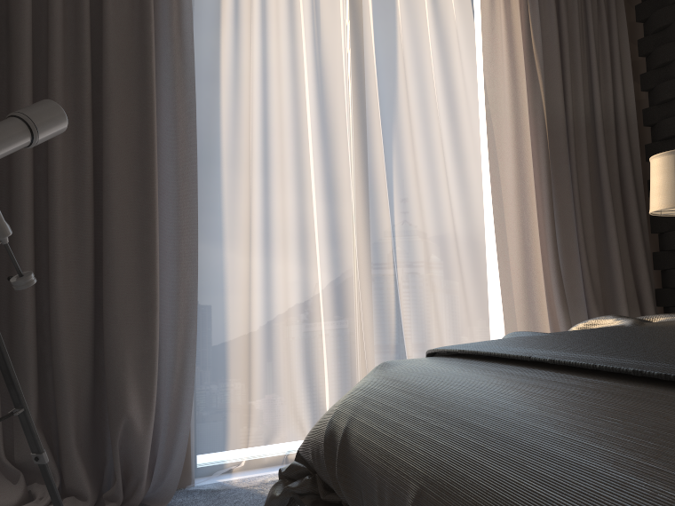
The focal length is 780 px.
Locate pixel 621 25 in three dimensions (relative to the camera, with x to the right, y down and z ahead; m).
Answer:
(1.62, -1.31, 4.25)

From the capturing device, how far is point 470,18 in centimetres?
390

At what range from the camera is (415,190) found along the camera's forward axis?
369 cm

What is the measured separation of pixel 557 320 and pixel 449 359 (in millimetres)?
2282

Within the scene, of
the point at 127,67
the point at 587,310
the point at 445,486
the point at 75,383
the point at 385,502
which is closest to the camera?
the point at 445,486

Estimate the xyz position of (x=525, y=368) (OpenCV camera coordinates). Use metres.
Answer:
(0.33, 0.21, 1.36)

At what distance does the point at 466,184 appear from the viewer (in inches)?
151

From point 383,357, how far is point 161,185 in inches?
48.5

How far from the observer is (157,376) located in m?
3.19

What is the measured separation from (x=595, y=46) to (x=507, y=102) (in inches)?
26.5

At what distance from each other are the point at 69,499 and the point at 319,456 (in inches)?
56.4

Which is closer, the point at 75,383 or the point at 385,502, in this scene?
the point at 385,502

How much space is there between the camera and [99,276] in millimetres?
3159

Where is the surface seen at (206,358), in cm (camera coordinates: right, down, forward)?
(-52, 42, 332)

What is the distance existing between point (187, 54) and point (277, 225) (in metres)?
0.80

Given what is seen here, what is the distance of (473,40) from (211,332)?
1937mm

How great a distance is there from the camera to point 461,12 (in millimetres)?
3910

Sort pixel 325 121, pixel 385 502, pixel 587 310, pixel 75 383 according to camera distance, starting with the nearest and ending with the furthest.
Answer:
pixel 385 502 → pixel 75 383 → pixel 325 121 → pixel 587 310

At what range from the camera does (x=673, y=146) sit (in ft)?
12.8

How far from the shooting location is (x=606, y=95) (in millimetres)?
4170

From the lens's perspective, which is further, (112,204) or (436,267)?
(436,267)

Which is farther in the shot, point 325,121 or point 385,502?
point 325,121

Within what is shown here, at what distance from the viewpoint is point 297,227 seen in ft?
11.4
